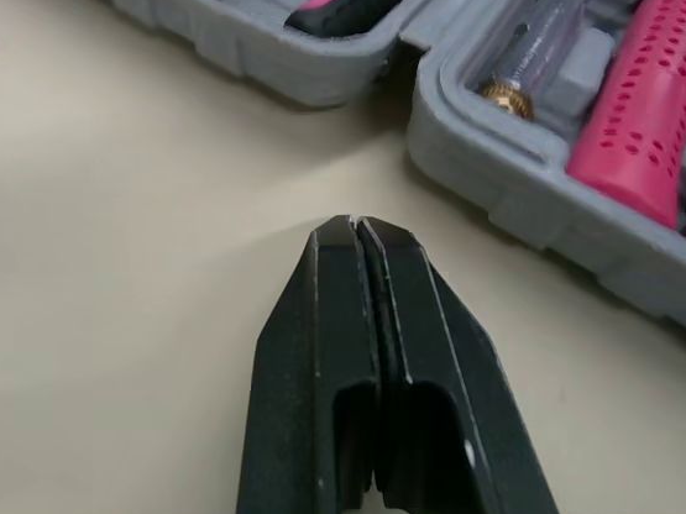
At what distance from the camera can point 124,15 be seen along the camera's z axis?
12.0cm

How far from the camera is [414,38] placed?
0.104 m

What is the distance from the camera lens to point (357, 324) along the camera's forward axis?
61mm

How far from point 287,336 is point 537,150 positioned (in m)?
0.060

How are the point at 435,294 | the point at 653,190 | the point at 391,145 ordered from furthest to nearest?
the point at 391,145 → the point at 653,190 → the point at 435,294

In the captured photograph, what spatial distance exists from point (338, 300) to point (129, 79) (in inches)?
3.26

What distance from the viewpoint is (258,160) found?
105 mm

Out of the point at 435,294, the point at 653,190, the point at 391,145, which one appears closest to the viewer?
the point at 435,294

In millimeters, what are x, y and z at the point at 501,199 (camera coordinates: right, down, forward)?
(32, -12, 99)

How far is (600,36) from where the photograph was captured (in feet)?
0.419

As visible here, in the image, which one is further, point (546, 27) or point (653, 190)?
point (546, 27)

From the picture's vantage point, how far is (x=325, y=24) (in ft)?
0.358

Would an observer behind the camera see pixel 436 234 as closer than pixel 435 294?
No

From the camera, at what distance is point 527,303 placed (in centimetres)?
10.3

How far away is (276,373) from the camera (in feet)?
0.193

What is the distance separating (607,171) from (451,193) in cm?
3.3

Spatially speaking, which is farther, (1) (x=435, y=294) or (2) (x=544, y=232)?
(2) (x=544, y=232)

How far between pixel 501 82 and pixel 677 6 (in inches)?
2.08

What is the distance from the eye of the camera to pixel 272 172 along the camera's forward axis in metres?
0.104

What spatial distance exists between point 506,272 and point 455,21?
5.7 centimetres

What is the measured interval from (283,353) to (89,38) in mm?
101

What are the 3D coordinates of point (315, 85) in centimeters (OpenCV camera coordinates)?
(-0.6, -3.7, 10.4)

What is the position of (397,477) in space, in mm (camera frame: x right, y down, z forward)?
(7, 29, 64)
